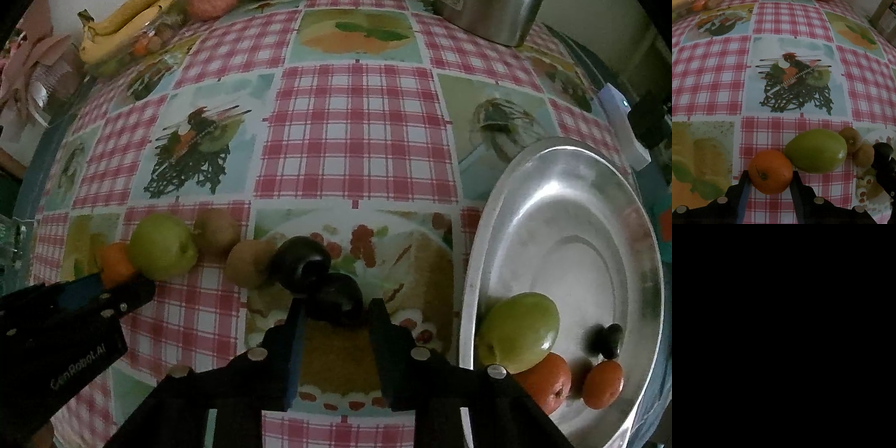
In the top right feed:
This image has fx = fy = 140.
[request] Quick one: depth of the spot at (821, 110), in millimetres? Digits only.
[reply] 145
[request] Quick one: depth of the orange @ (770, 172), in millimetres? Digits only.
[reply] 91
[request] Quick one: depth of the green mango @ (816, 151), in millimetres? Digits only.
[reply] 99
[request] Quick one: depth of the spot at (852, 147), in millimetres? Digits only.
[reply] 115
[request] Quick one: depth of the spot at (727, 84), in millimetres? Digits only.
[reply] 144
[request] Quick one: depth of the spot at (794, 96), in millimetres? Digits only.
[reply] 147
